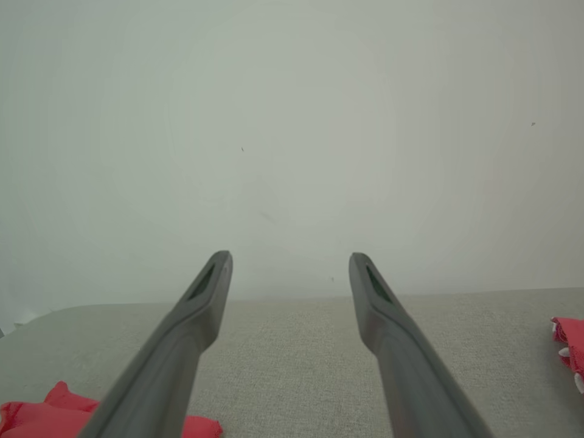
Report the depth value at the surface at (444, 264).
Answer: I'd estimate 62.1 cm.
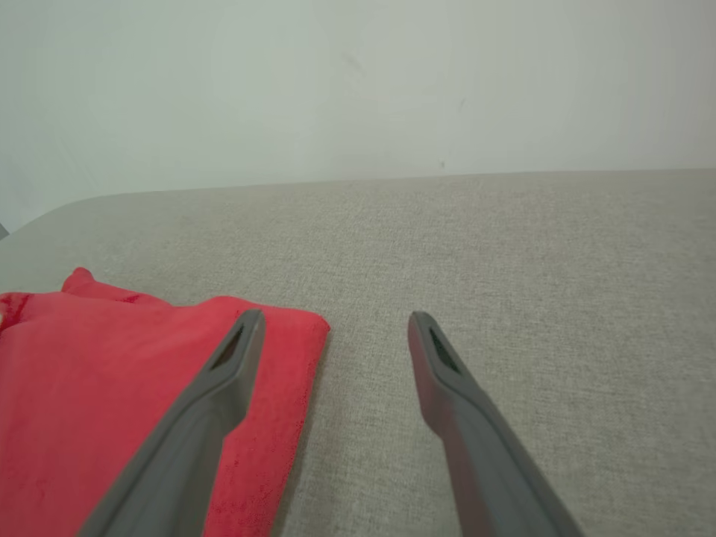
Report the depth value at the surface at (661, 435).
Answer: I'd estimate 14.3 cm.
